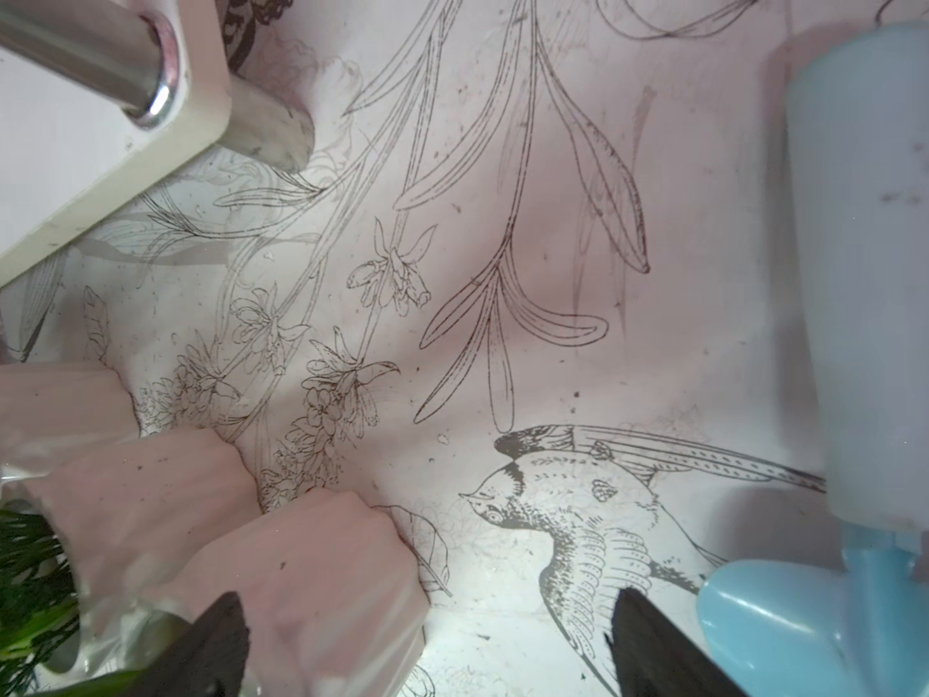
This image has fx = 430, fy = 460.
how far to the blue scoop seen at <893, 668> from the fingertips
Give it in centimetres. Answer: 10.7 cm
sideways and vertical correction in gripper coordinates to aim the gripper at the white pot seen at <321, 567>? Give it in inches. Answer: left 1.5 in and down 1.6 in
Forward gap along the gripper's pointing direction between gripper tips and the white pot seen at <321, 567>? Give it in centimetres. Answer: 4.7 cm
